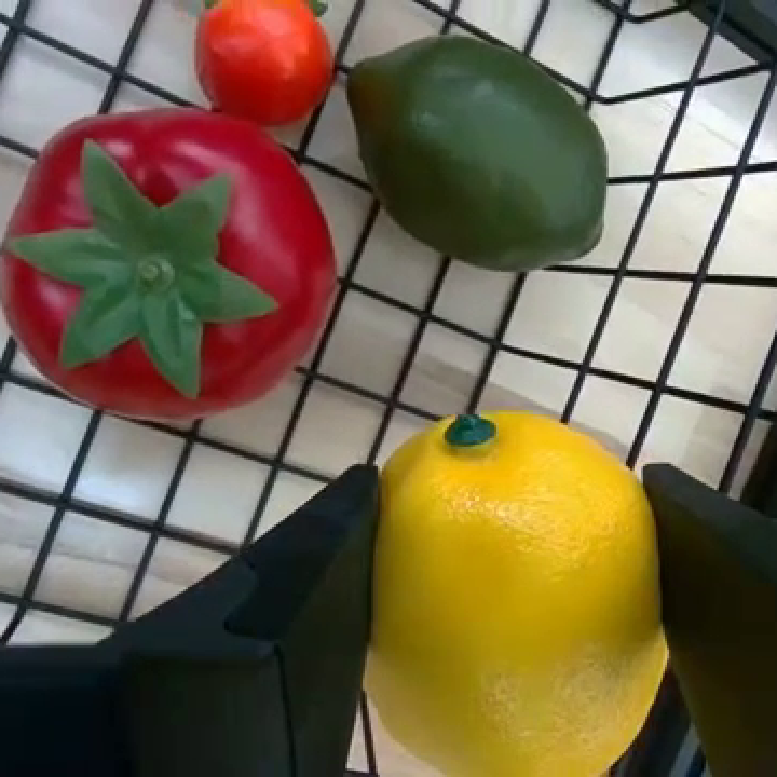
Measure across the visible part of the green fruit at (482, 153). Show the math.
True span ≈ 6.0 cm
Edges: (367, 176), (598, 130)
Apparent span = sqrt((598 - 367)^2 + (176 - 130)^2) = 236 px
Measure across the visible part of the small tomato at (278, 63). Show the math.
True span ≈ 3.4 cm
Edges: (195, 63), (333, 63)
Apparent span = 333 - 195 = 138 px
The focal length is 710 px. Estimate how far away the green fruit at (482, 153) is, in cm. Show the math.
Depth = focal length * true span / apparent span = 710 * 6.0 / 236 = 18.1 cm
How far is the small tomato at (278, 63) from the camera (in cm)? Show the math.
Depth = focal length * true span / apparent span = 710 * 3.4 / 138 = 17.5 cm
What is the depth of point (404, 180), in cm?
17.4
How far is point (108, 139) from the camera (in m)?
0.138
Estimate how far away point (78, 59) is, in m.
0.184
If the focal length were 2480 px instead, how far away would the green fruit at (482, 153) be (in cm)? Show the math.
Depth = focal length * true span / apparent span = 2480 * 6.0 / 236 = 63.1 cm
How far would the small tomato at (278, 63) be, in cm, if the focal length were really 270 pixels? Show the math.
Depth = focal length * true span / apparent span = 270 * 3.4 / 138 = 6.7 cm
